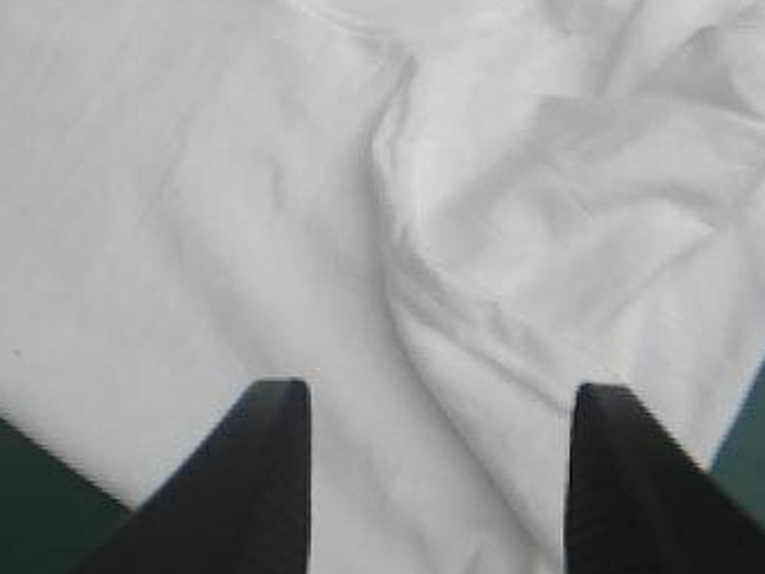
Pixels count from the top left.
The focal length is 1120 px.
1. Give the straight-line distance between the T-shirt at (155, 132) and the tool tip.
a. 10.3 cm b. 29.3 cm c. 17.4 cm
b. 29.3 cm
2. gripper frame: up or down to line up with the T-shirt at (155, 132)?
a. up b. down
b. down
